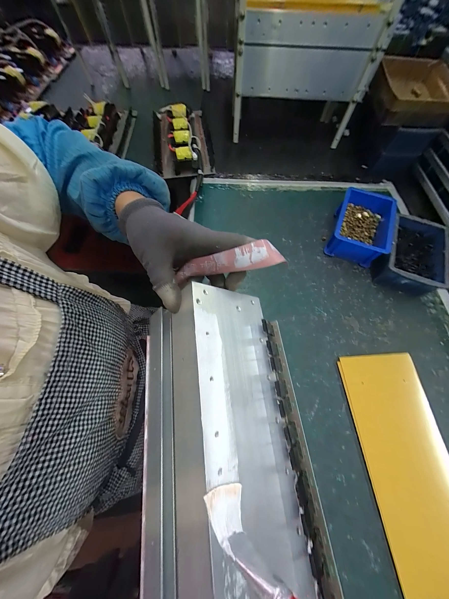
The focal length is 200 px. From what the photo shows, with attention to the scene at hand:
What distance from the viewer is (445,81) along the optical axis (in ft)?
1.50

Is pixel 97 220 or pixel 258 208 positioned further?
pixel 258 208

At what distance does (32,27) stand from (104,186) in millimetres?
1291

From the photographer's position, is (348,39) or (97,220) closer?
(97,220)

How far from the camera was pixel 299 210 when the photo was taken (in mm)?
467

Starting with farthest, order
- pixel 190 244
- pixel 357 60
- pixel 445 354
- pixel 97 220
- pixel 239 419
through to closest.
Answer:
pixel 357 60 > pixel 445 354 > pixel 97 220 > pixel 190 244 > pixel 239 419

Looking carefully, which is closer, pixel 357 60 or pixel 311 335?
pixel 311 335

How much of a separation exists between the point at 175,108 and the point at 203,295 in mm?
631

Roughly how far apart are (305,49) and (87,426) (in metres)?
0.78

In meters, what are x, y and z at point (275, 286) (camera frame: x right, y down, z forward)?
(0.098, -0.026, 0.385)

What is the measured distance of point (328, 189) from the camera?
1.650 feet

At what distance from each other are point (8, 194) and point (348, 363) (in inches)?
18.87

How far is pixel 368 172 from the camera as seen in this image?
55.0cm

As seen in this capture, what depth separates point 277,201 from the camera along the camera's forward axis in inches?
19.22

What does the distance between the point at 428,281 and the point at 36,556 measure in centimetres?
57.9

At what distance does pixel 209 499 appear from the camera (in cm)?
13.3

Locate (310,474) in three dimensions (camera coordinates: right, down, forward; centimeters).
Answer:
(7.9, 16.2, 18.7)

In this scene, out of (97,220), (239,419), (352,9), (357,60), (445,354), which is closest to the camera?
(239,419)

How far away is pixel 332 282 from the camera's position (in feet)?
1.28

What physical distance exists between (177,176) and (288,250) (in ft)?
1.14

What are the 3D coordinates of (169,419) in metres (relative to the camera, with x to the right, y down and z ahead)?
(-0.061, 0.133, 0.224)

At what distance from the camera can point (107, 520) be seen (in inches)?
30.78

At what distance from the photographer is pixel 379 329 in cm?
35.4
